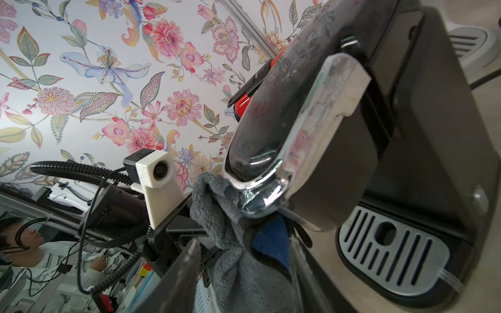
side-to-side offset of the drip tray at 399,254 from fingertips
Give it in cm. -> 18.1 centimetres to the right
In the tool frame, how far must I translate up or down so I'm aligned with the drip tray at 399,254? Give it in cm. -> 10.7 centimetres down
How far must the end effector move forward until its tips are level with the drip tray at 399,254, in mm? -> 72 millimetres
